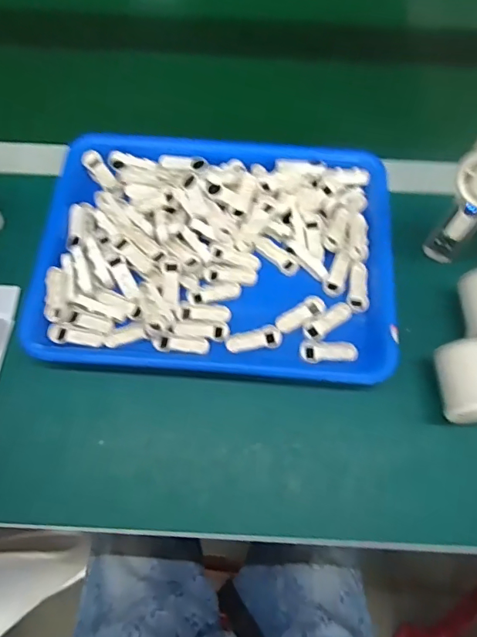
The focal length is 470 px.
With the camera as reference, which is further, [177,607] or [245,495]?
[177,607]

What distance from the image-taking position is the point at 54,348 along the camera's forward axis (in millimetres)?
422

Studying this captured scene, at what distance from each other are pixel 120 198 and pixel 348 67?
43.8 cm

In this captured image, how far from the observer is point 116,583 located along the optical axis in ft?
1.754

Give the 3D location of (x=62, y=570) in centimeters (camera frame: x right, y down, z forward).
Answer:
(-26.2, 37.7, 69.7)

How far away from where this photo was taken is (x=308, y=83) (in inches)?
28.32

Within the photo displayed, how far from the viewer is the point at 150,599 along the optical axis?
1.707 ft

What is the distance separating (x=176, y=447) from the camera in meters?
0.418

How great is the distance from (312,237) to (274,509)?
0.256 meters

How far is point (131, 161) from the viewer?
493mm

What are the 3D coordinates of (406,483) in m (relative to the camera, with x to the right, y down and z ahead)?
(0.142, 0.139, 0.394)

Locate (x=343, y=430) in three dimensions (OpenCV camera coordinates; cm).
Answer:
(9.3, 9.8, 41.1)

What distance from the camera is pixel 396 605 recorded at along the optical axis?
3.115 feet

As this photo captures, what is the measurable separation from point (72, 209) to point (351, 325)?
30.0 centimetres

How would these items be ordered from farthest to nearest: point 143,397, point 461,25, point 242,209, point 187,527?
point 461,25, point 242,209, point 143,397, point 187,527

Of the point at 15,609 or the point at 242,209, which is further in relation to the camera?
the point at 15,609

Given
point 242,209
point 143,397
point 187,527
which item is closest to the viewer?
point 187,527

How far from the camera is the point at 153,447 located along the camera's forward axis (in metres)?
0.417

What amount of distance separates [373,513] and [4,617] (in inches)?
21.78

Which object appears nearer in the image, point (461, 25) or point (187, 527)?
point (187, 527)

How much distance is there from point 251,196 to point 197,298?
118 millimetres

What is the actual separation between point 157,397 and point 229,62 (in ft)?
1.834

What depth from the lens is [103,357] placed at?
1.400 ft
